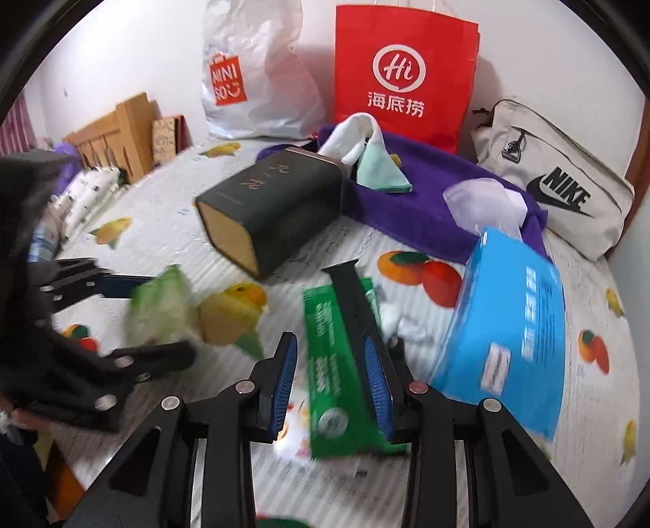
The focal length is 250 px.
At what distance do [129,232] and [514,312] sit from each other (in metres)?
0.399

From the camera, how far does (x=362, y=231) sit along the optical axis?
9.79 inches

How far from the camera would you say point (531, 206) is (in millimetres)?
259

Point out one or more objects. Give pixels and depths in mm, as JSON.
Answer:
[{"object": "green packet", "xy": [337, 365], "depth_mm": 148}, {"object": "blue tissue box", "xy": [512, 337], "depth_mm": 112}]

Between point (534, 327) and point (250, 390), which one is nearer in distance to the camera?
point (250, 390)

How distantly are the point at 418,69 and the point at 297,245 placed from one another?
33.1cm

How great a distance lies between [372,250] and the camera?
23.3 centimetres

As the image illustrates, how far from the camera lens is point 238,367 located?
0.155m

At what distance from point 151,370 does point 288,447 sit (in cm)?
9.0

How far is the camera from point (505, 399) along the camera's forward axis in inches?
3.59

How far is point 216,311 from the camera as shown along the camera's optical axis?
0.183 metres

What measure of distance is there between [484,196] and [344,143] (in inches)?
7.05

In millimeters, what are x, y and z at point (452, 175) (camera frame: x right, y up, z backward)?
(193, 159, -338)

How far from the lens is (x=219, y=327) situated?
0.571 ft

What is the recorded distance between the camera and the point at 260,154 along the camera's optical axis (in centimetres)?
27.2

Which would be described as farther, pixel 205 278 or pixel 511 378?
pixel 205 278

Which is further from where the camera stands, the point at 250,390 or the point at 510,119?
the point at 510,119

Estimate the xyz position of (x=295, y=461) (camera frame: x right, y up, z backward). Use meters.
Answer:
(-0.020, -0.110, -0.118)
